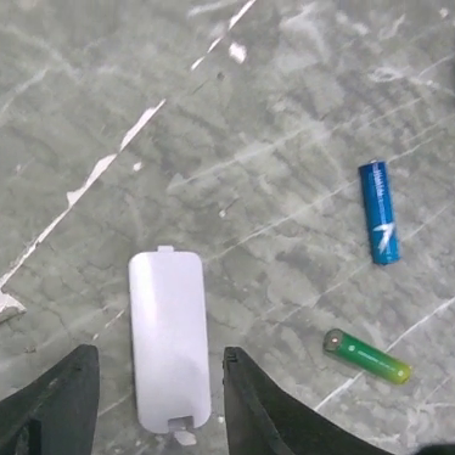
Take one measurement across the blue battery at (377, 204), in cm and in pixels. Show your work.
Physical size ≈ 4.2 cm
Edge pixels: (371, 163), (387, 263)
Size in the image = √((387 − 371)² + (263 − 163)²) = 101 px
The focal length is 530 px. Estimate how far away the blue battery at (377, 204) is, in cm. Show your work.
Distance = focal length × physical size ÷ size in the image = 530 × 4.2 ÷ 101 = 22.0 cm
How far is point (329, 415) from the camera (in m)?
0.219
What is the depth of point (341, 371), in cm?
22.1
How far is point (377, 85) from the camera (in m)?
0.227
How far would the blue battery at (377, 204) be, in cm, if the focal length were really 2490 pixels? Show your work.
Distance = focal length × physical size ÷ size in the image = 2490 × 4.2 ÷ 101 = 103.5 cm
